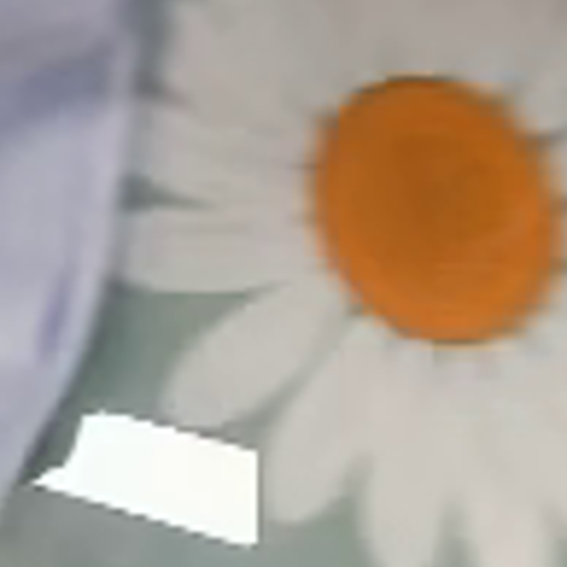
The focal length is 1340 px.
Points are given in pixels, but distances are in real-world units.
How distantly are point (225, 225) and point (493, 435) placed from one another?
5.5cm

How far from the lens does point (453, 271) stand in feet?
0.669

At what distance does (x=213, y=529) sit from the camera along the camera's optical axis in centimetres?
24.5

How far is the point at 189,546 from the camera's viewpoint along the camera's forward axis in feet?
0.817

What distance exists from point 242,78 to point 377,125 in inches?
0.91

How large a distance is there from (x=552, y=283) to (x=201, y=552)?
0.090m

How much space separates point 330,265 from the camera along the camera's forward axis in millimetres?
214

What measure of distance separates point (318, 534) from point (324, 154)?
69 millimetres

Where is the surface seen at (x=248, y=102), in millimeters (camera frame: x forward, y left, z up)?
(211, 5, 28)

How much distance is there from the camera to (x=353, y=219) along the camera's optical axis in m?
0.209

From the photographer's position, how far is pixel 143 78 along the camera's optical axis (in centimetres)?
21.8

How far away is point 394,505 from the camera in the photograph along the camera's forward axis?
22.4 centimetres

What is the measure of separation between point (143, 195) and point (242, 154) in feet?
0.071

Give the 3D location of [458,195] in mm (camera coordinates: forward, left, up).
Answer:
(200, -26, 13)

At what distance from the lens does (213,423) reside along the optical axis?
236mm

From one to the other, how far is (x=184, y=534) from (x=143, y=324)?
0.043 meters

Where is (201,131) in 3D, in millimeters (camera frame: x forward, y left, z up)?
(217, 13, 24)

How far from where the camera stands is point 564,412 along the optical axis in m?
0.204
